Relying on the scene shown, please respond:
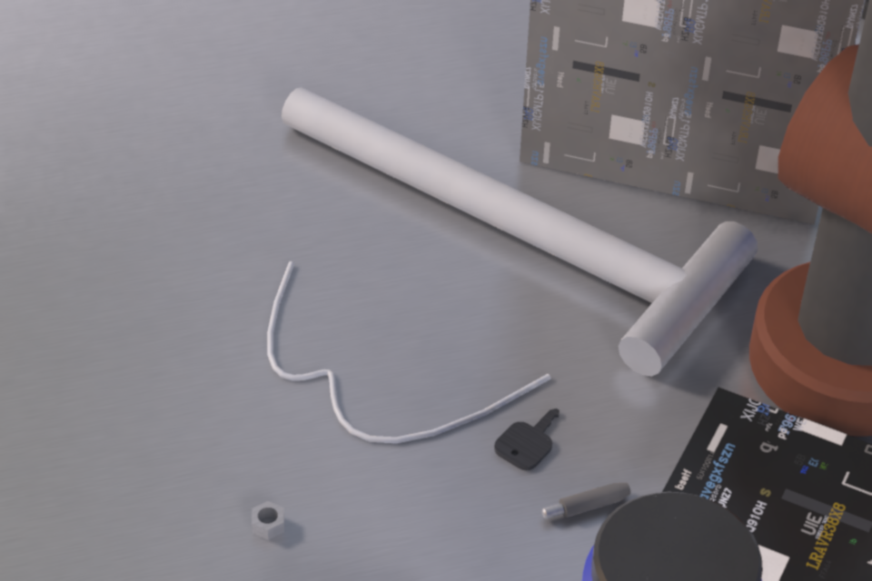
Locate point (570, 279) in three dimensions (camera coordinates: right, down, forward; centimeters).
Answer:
(7.7, -0.6, 110.8)

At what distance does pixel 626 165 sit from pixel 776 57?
0.126 m

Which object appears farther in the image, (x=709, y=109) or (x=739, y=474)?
(x=709, y=109)

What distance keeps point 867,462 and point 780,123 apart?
0.213 m

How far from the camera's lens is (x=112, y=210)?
3.739 ft

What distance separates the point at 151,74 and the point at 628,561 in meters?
0.560

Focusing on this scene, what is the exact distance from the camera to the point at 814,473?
98.1cm

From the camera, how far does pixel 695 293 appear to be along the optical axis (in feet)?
3.499

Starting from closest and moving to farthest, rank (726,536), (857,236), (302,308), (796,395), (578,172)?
(726,536), (857,236), (796,395), (302,308), (578,172)

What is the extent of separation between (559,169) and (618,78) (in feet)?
0.274

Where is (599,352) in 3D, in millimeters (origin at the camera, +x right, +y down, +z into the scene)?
(90, 34, 1069)

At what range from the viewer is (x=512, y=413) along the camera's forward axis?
1037 millimetres

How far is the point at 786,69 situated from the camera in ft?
3.508

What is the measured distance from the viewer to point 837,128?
92.9 cm

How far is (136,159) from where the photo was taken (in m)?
1.171

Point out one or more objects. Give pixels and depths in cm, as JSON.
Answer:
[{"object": "key", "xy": [526, 442], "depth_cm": 101.9}, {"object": "plug", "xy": [589, 500], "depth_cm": 98.6}]

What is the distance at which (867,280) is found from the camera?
97.5 cm

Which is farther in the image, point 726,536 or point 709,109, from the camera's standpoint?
point 709,109
